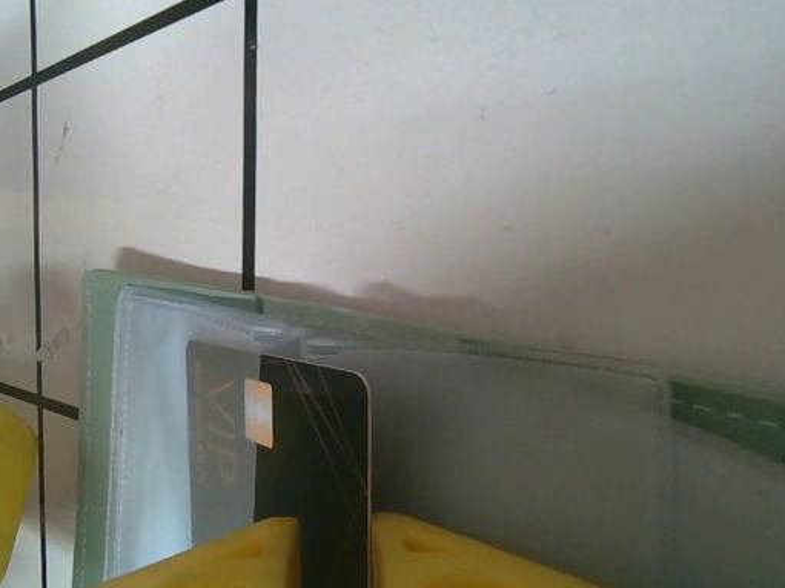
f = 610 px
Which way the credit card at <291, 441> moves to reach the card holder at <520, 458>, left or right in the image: right.
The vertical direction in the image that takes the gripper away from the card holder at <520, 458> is down.
